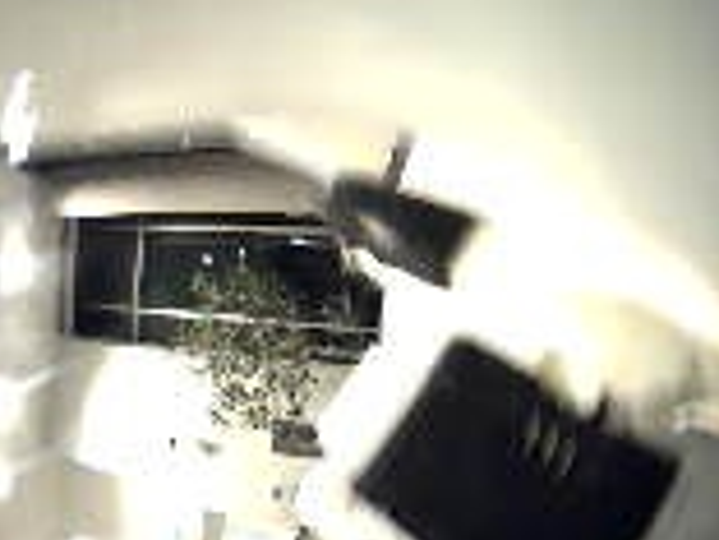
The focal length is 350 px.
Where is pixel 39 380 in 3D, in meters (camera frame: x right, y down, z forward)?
(-3.353, 1.105, 2.615)

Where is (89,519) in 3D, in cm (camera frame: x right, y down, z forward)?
(-282.9, 269.5, 247.3)

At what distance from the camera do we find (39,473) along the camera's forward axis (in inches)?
92.37

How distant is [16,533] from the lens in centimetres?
179.0

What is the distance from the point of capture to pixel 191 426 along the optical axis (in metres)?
2.941

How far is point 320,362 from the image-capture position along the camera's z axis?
3434 mm

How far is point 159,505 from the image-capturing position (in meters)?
2.691

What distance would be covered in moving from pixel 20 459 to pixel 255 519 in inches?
101.87

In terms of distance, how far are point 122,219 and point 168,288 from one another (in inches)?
43.37

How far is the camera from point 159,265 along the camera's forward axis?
351.5 centimetres

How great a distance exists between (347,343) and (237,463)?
1.628 m

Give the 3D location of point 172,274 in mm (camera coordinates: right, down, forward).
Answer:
(-2023, 11, 3510)

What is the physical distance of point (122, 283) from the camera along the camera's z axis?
3.400m

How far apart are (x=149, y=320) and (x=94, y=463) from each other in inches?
66.88

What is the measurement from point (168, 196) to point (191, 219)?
30.63 inches

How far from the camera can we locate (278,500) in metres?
2.847

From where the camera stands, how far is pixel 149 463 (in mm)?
2740

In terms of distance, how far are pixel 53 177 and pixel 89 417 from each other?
2.645 meters
